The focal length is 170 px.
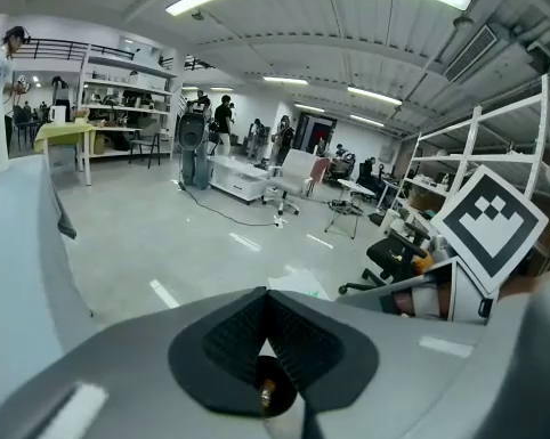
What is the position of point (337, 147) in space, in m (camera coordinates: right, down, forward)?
(2.087, -2.349, 5.276)

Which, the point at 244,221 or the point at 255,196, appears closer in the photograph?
the point at 244,221

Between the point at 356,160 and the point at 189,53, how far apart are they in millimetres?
5771

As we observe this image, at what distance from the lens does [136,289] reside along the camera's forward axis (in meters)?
0.811

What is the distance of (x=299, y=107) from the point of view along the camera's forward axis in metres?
5.065

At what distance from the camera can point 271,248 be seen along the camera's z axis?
5.267 ft

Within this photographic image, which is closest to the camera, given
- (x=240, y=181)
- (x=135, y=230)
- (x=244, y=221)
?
(x=135, y=230)

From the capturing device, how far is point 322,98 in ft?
16.094

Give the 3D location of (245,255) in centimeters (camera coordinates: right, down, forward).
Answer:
(-24.0, 30.6, 141.2)

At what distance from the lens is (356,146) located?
514.9cm

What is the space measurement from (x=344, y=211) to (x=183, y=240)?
2.732m

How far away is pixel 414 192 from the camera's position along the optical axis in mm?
2481

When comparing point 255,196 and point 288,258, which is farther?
point 255,196

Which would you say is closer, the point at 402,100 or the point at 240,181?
the point at 240,181

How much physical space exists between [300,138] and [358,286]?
5290 millimetres

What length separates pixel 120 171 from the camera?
2.102 metres

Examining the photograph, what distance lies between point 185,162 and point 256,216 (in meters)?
1.278

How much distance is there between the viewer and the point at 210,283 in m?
1.063

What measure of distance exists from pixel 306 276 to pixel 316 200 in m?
3.346

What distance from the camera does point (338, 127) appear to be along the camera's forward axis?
5.069 meters

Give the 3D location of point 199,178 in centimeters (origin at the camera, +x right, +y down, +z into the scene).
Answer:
(-108.7, -58.3, 228.6)

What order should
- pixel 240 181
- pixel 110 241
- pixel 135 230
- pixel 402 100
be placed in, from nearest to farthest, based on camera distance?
pixel 110 241 → pixel 135 230 → pixel 240 181 → pixel 402 100

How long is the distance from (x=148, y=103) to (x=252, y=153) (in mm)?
3541
